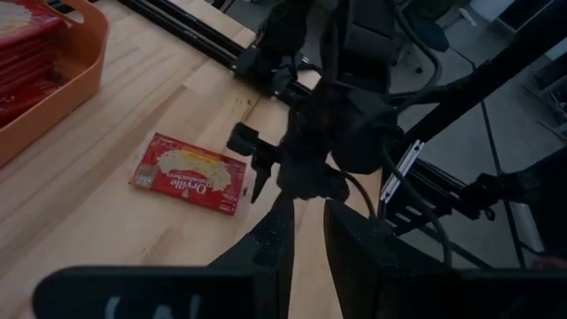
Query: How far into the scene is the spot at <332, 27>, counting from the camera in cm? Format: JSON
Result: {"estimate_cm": 31.8}
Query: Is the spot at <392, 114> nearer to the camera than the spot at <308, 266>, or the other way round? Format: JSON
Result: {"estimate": "spot at <392, 114>"}
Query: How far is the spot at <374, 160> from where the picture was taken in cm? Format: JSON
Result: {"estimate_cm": 29.3}
